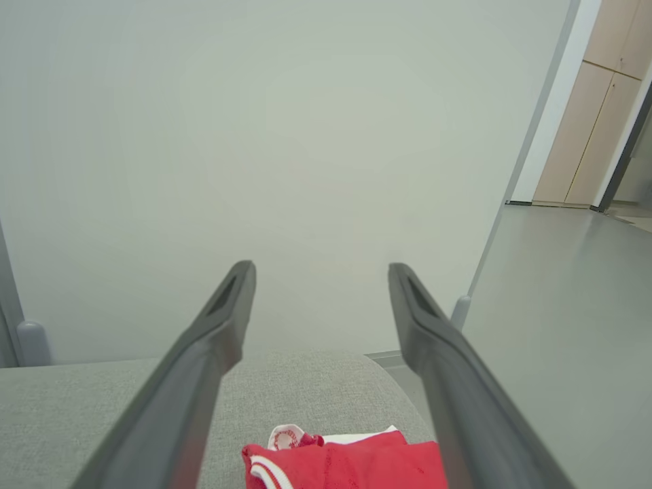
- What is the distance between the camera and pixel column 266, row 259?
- Approx. 649 mm.
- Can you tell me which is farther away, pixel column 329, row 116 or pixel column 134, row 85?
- Pixel column 329, row 116.
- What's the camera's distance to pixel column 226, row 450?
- Approx. 280 mm.
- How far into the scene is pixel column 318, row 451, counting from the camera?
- Approx. 250 mm.
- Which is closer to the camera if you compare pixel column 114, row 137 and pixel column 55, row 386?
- Pixel column 55, row 386.
